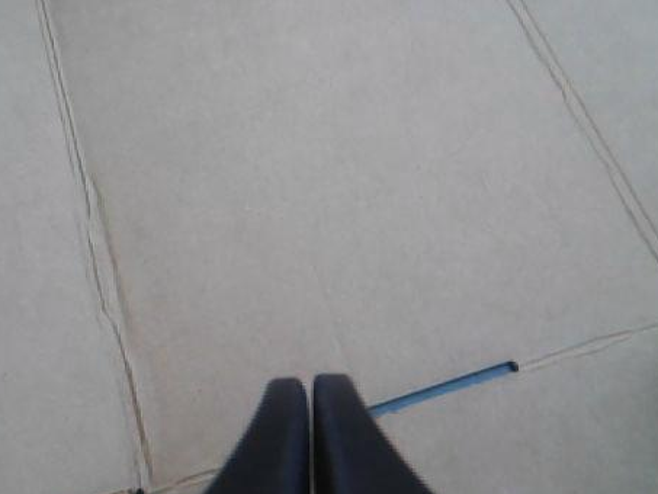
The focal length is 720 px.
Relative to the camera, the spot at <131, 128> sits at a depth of 0.245 meters.
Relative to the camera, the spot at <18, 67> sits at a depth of 0.254 meters.
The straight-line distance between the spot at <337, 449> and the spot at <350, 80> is 0.186 meters.
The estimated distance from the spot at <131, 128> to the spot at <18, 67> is 0.050 meters.
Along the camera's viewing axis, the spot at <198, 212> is 0.233 meters out.
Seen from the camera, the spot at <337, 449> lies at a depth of 0.091 meters.
